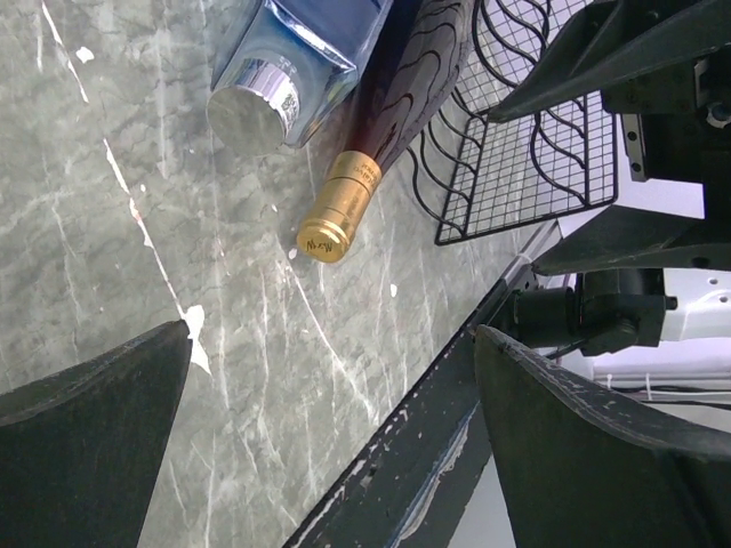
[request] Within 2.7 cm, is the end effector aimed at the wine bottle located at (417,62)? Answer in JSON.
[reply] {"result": false}
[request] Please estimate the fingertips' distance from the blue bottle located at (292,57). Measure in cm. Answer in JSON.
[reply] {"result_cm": 12.6}
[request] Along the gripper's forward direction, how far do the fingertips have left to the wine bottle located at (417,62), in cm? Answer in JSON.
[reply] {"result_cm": 23.6}
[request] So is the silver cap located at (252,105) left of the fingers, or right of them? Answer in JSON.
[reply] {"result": "left"}
